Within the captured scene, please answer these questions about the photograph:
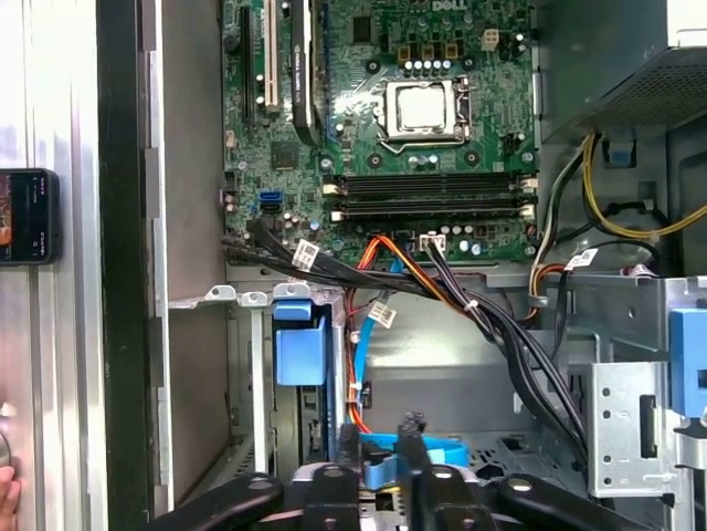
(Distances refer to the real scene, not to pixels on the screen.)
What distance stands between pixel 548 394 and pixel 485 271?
0.108 m

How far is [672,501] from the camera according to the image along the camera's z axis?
0.646ft

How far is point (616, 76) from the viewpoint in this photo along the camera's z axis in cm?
24.2

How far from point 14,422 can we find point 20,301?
0.343 feet

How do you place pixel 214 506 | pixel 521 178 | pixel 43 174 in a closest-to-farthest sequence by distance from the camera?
pixel 214 506, pixel 521 178, pixel 43 174

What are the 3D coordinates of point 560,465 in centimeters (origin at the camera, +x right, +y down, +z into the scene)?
(14.9, 14.0, 31.1)

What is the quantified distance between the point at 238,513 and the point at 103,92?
0.608 ft

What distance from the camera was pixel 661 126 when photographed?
0.316 metres

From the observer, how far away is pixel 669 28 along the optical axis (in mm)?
198

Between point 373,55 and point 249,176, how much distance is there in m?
0.138

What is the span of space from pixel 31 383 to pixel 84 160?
0.645 ft

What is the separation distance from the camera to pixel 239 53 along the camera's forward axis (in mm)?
348

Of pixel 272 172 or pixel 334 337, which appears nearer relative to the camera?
pixel 334 337

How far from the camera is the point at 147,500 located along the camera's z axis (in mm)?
191

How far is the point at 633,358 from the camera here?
0.718 ft

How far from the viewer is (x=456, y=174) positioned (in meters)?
0.337

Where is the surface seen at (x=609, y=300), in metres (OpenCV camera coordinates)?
(0.143, 0.017, 0.242)

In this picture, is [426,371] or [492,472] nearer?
[492,472]

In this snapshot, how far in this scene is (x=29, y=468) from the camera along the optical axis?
374mm

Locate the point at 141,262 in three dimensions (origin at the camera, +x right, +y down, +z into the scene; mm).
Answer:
(-94, -3, 192)

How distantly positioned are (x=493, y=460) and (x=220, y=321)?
0.235 meters

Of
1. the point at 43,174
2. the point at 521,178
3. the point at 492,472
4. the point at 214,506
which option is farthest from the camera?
the point at 43,174

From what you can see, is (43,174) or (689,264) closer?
(689,264)
